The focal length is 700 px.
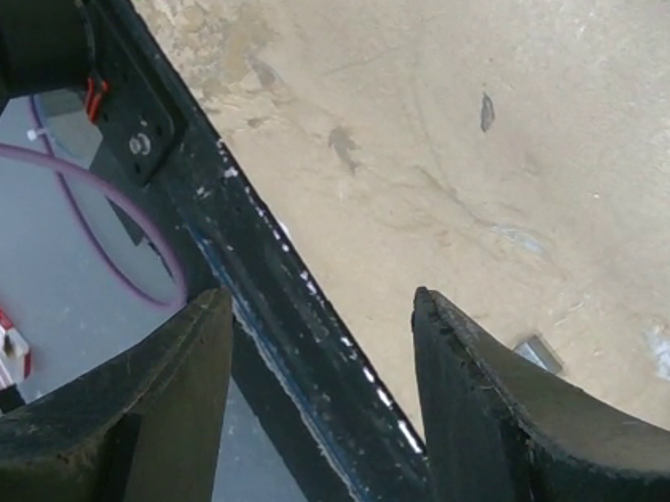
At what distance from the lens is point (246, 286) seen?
0.41 m

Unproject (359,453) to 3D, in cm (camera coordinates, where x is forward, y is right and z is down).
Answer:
(38.7, 1.3, 11.1)

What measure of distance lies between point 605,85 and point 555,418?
7.02 inches

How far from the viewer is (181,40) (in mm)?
374

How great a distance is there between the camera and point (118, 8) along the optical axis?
0.40 meters

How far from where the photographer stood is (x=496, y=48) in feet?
0.83

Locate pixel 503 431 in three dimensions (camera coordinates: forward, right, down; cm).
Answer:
(8.0, 1.9, 2.0)

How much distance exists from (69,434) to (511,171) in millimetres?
221

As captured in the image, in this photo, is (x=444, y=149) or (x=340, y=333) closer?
(x=444, y=149)

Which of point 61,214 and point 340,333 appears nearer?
point 340,333

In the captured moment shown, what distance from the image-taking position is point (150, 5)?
38.1 centimetres

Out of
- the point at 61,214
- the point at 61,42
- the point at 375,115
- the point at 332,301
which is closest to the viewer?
the point at 375,115

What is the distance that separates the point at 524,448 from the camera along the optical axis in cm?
7.3

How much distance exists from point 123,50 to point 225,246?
12.7cm

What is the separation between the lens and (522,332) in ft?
0.95

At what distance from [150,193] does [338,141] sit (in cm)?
16.5

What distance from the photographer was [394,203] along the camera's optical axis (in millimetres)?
311

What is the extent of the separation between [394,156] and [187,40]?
5.72 inches

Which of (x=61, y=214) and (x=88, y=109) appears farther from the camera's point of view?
(x=61, y=214)

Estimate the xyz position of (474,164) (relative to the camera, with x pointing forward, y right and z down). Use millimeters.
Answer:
(276, 56, -35)

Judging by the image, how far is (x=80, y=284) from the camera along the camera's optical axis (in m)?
0.55

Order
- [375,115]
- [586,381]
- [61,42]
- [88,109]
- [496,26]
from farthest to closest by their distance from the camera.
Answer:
[88,109] → [61,42] → [375,115] → [586,381] → [496,26]

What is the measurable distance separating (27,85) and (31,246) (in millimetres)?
245
